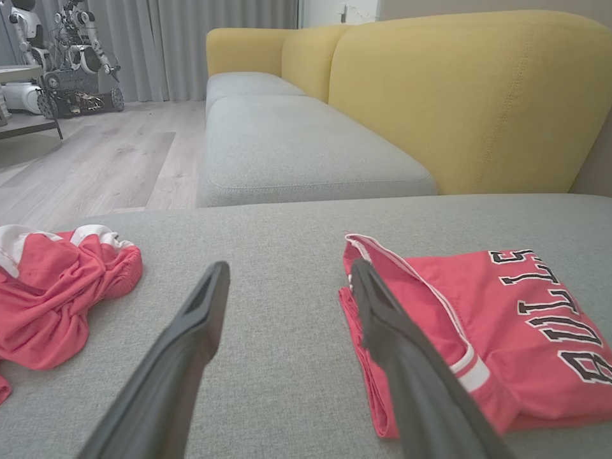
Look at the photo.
Q: I need to know: is point x=35, y=116 nearer the camera than point x=210, y=23 is? Reply YES or NO.
A: YES.
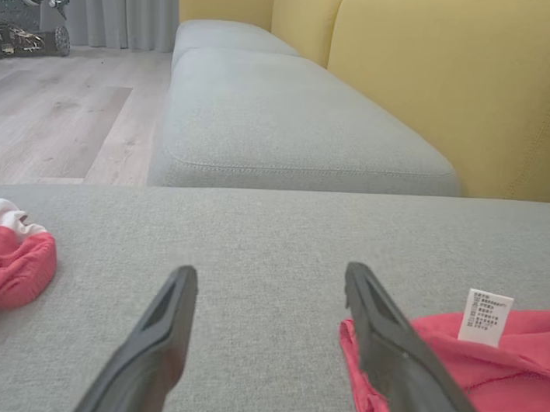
Q: I need to know: is point x=77, y=75 nearer the camera than point x=407, y=91 is? Reply YES or NO.
A: NO.
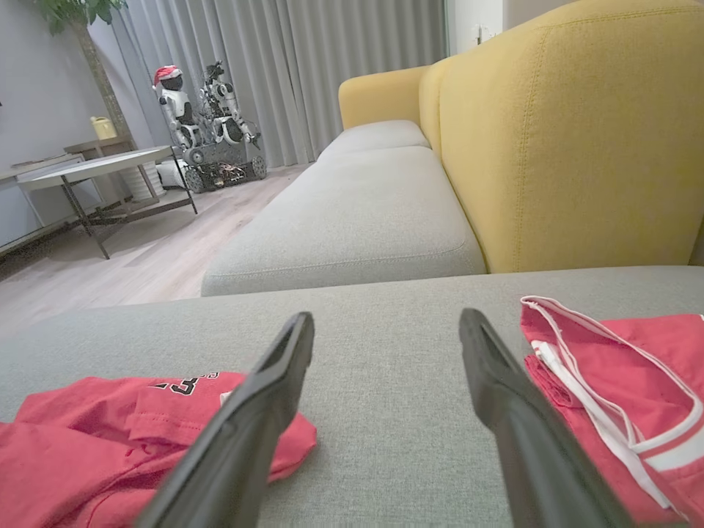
Q: I need to know: is point x=423, y=173 nearer the camera than point x=115, y=487 is? Reply YES or NO.
A: NO.
